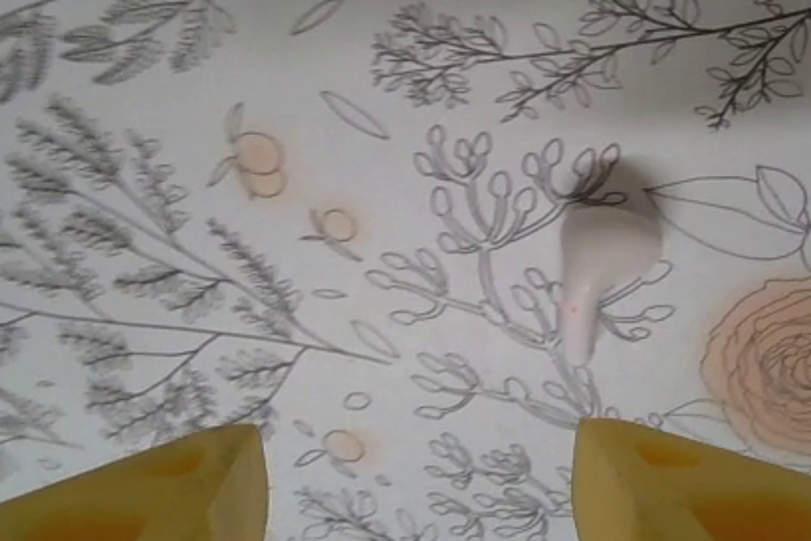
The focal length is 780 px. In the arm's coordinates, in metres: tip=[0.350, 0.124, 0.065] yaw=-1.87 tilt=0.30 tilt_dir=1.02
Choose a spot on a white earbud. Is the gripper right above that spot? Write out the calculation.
White earbud: at (613, 246)
Spot straight below the gripper: (500, 255)
Offset right in the picture ≈ 0.021 m
Offset up in the picture ≈ 0.004 m
Picture right, in the arm's axes = (cos(yaw), sin(yaw)) = (cos(-1.87), sin(-1.87)) = (-0.295, -0.956)
Picture up, in the arm's axes = (-sin(yaw), cos(yaw)) = (0.956, -0.295)
Move = offset right × picture right + offset up × picture up = 0.021 × (-0.295, -0.956) + 0.004 × (0.956, -0.295) = (-0.002, -0.021) m
Goal = tip + move = (0.350, 0.124) + (-0.002, -0.021) = (0.348, 0.103) m
Length of the move = √((-0.002)² + (-0.021)²) = 0.021 m
Lined up (within 0.02 m)? 0.021 ≥ 0.02, so no
